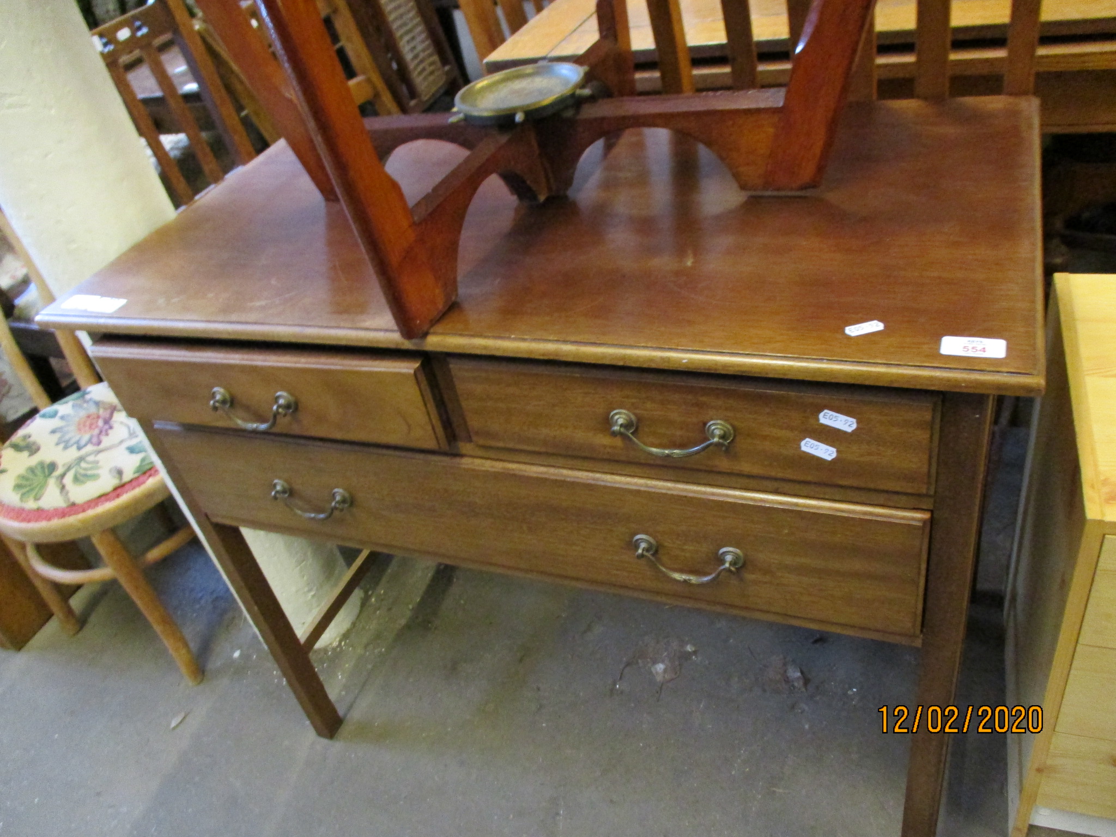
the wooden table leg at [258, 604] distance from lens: 6 ft
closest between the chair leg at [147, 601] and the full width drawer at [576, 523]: the full width drawer
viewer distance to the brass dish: 5 ft
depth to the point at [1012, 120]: 5 ft
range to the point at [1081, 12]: 5 ft
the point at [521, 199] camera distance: 5 ft
